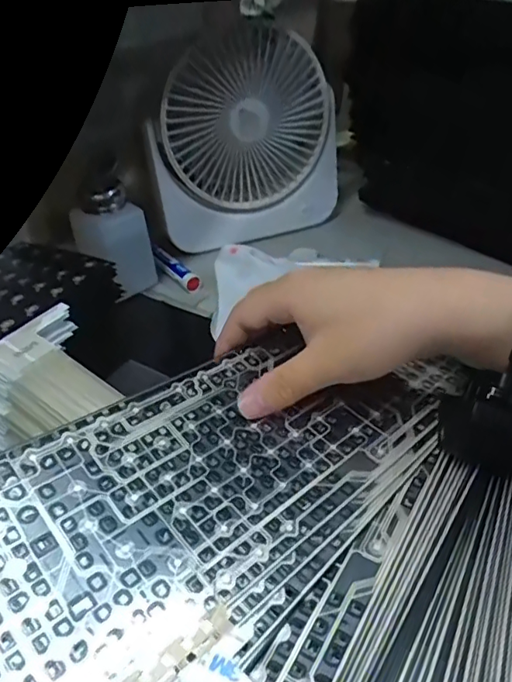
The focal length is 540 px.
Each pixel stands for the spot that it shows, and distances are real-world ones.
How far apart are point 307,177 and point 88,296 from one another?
0.837ft

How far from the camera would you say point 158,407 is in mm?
296

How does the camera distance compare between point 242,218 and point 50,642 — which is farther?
point 242,218

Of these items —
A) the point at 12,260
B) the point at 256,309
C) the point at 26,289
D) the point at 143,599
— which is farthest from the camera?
the point at 12,260

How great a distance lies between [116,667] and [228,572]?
0.184 feet

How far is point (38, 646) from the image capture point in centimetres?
20.3

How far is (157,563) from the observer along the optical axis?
0.763 ft

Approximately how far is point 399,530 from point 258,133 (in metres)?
0.396

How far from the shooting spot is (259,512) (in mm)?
257

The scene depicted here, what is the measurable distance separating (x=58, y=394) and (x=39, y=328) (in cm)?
5.8

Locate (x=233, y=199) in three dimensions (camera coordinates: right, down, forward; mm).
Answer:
(-23, -145, 550)

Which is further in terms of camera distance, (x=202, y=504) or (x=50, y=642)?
(x=202, y=504)

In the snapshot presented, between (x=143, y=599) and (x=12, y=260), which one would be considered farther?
(x=12, y=260)

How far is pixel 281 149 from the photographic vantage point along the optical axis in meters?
0.534

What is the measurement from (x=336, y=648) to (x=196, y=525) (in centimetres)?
7.9

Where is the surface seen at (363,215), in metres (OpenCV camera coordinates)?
(0.122, -0.142, 0.609)

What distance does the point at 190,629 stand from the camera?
21.4 centimetres

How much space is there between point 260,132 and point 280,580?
1.366 ft

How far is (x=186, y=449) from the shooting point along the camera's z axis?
0.918ft

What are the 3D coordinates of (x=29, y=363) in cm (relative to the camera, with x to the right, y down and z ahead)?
(-13.0, 1.3, 30.7)

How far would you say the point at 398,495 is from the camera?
269 millimetres

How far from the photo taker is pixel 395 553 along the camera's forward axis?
9.65 inches

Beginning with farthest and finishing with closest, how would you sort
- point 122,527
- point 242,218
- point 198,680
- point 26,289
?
point 242,218 → point 26,289 → point 122,527 → point 198,680
